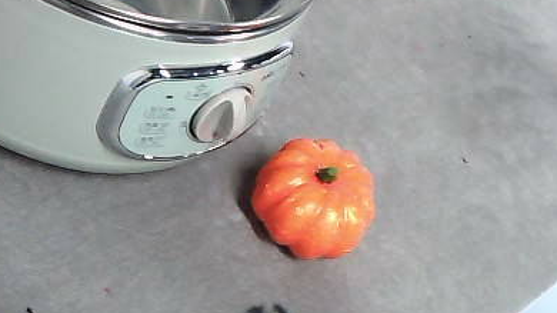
**Question:** Suppose the knob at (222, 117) and the orange pumpkin swapped spots. In the image, which side of the orange pumpkin would the knob then be on: right or left?
**Answer:** right

**Question:** If the picture were mirrored top-to-bottom, would the knob then sit nearer the top edge than the orange pumpkin?
**Answer:** no

**Question:** After turning this image a quarter turn counterclockwise, is the knob below or above the orange pumpkin?
**Answer:** below

**Question:** If the photo is rotated 90 degrees clockwise, which ends up farther left: the orange pumpkin or the knob?
**Answer:** the orange pumpkin

**Question:** Going by the picture, should the pot at (99, 9) be shifted right or left to make it less off-centre?
**Answer:** right

